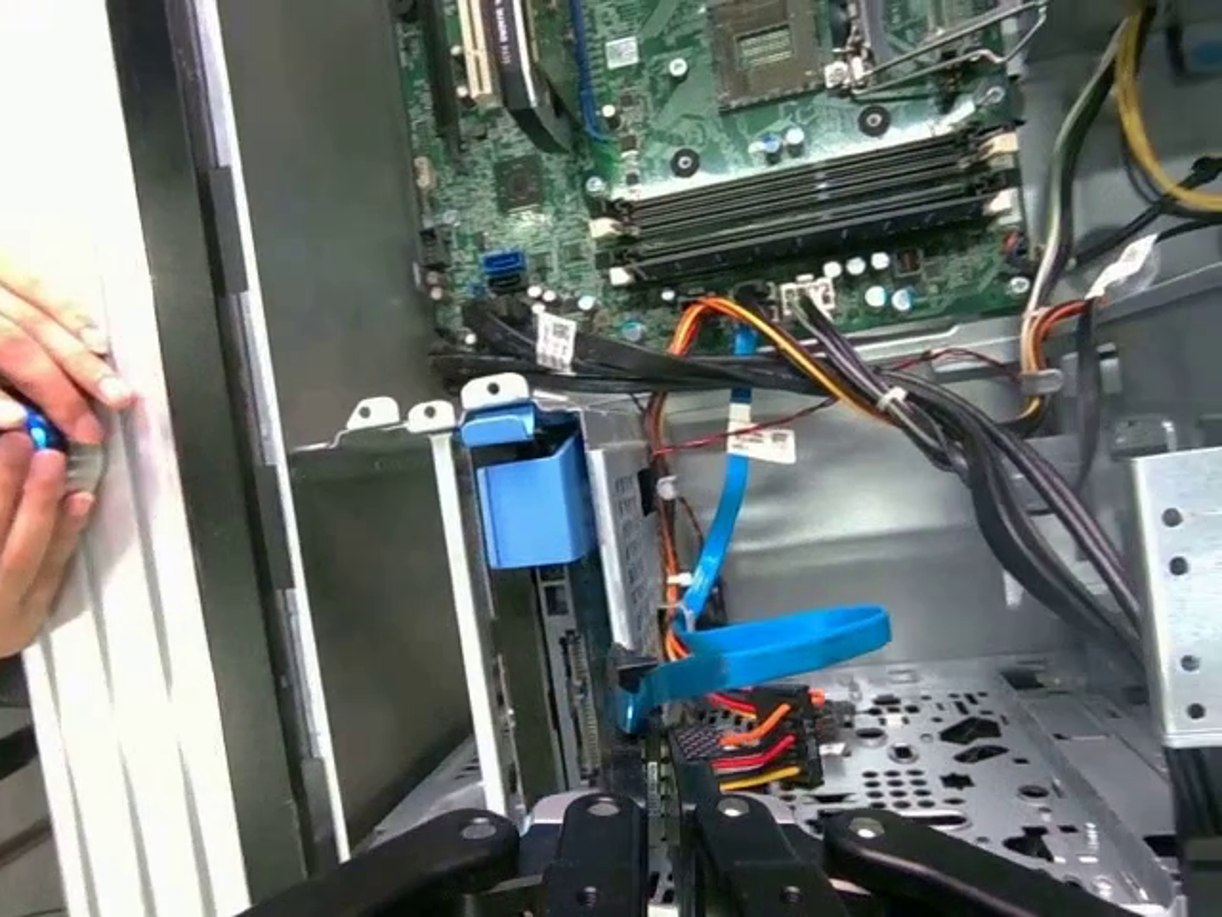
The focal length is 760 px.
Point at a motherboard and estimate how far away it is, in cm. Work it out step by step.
Position in the image: (631, 157)
Endpoints: (415, 173), (1016, 173)
Size in pixels = 1016 - 415 = 601 px
True size ≈ 24.1 cm
Distance = focal length · true size / size in pixels = 760 · 24.1 / 601 = 30.5 cm
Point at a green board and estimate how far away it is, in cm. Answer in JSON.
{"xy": [503, 195], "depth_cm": 33.0}
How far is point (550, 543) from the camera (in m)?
0.187
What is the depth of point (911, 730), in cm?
27.7
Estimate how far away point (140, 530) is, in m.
0.407
